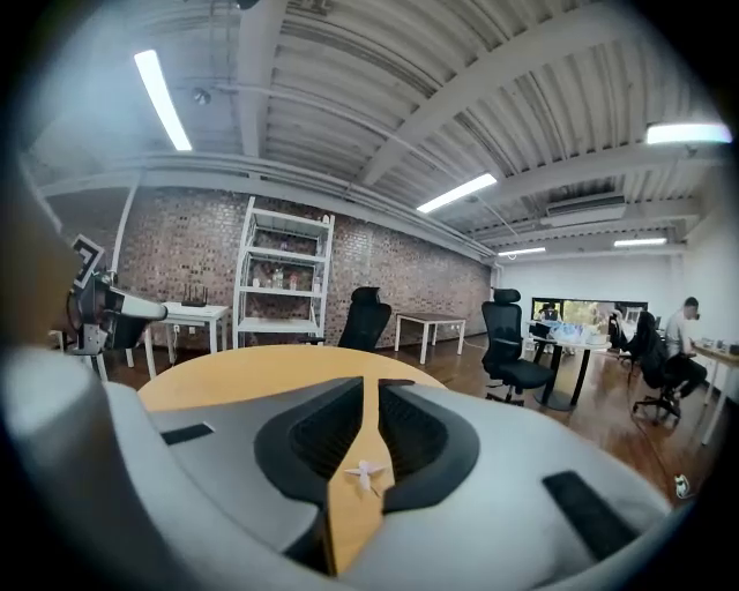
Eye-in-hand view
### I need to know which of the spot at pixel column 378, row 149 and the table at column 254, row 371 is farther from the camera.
I'd go with the spot at pixel column 378, row 149.

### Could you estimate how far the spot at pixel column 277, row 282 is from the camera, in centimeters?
That's 173.1 cm.

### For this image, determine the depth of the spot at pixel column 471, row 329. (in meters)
It's roughly 4.202 m from the lens.

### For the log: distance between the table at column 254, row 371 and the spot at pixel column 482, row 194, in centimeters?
316.5 cm

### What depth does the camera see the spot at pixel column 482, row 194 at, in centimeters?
It's 215.1 cm away.

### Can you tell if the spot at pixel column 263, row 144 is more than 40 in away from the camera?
Yes.

